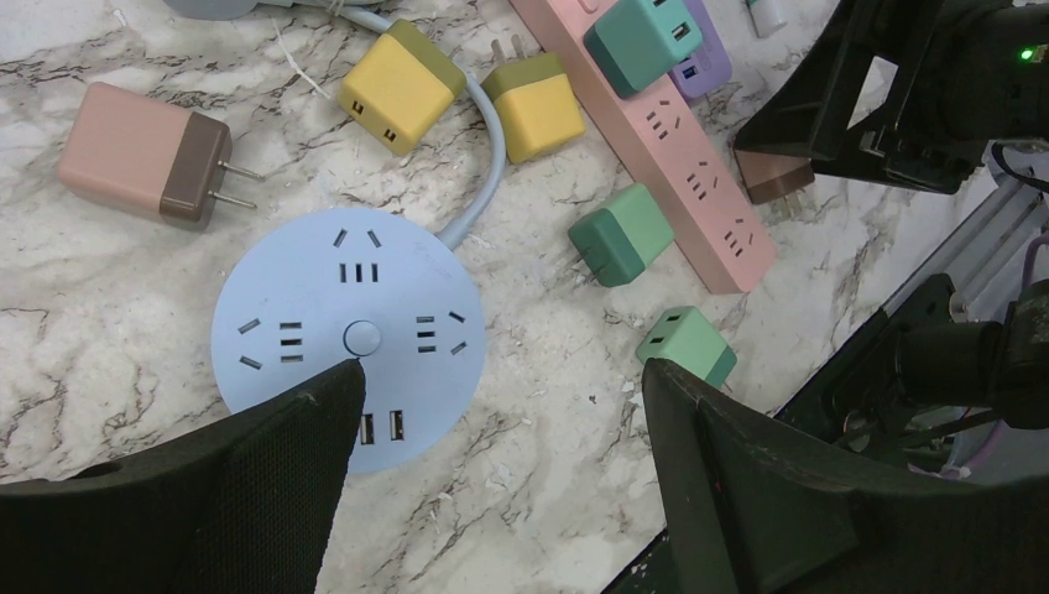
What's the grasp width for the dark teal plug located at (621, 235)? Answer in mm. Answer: 49 mm
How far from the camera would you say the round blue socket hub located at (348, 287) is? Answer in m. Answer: 0.216 m
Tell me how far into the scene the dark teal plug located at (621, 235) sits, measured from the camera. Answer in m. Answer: 0.283 m
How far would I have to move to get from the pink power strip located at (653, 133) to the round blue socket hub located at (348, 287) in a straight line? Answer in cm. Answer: 18.6 cm
